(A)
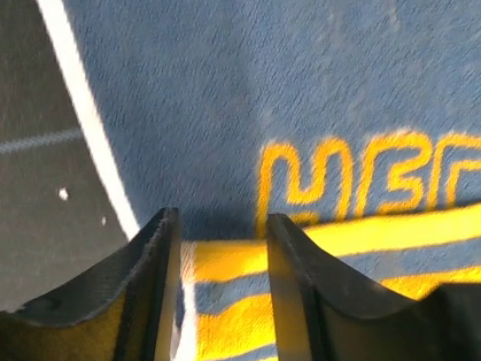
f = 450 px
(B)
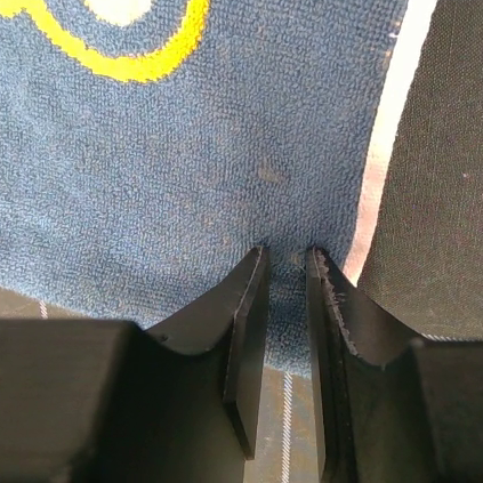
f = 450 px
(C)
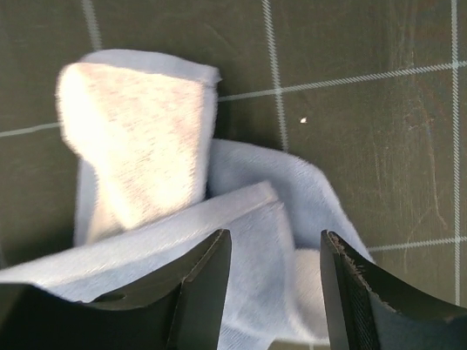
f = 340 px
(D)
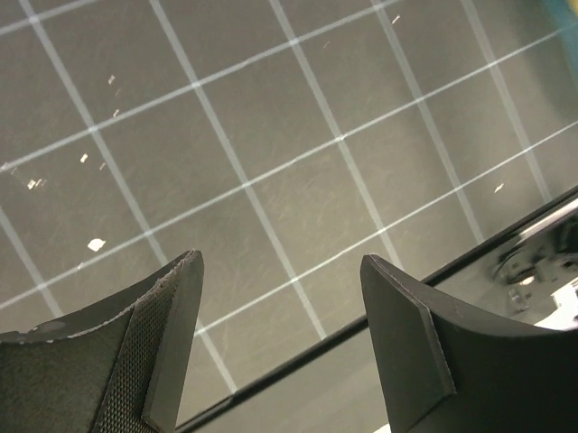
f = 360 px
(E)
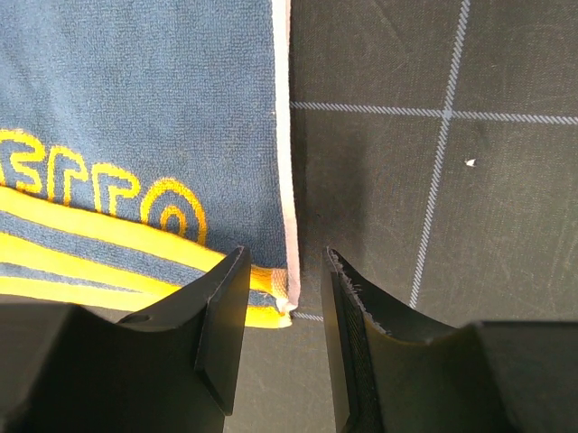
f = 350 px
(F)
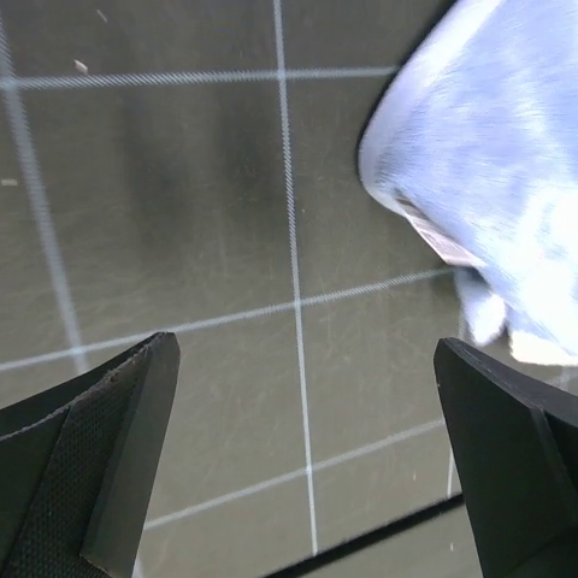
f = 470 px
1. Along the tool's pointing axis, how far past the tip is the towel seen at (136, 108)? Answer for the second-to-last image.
0.065 metres
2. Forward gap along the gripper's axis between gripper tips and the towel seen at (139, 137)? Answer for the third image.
0.056 metres
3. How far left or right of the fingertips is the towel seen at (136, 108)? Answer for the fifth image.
0.072 metres to the left
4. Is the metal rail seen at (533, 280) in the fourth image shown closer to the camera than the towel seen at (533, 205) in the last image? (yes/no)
no
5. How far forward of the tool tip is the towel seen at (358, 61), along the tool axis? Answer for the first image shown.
0.043 metres
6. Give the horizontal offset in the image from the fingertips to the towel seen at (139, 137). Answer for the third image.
0.071 metres to the left
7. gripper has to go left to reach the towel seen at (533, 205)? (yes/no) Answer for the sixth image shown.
no
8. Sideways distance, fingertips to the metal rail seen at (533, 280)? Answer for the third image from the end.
0.287 metres to the right
